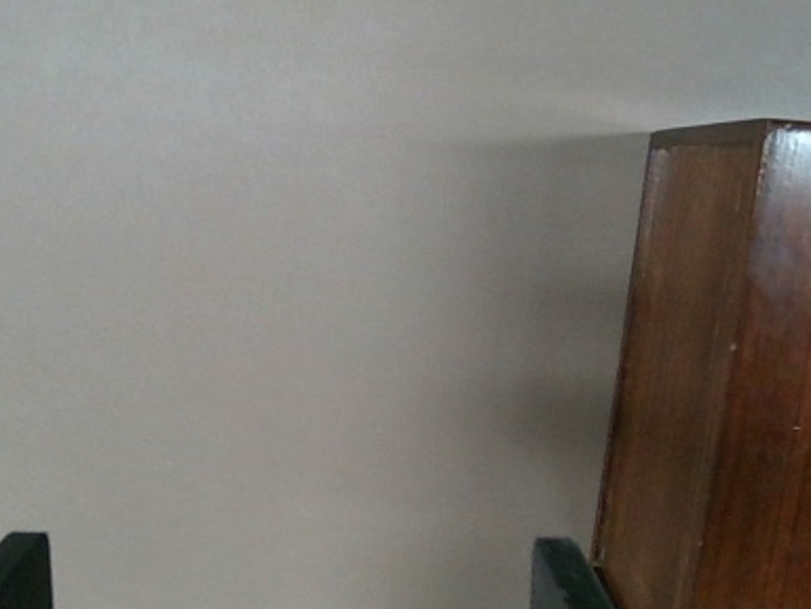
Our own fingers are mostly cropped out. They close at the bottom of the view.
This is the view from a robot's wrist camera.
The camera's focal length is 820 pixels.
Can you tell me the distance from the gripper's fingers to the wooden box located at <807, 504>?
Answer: Right now, the wooden box located at <807, 504> is 355 mm from the gripper tips.
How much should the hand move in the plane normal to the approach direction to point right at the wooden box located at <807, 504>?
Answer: To center the wooden box located at <807, 504> on the tool axis, the gripper moves 246 mm to the right and 78 mm down.
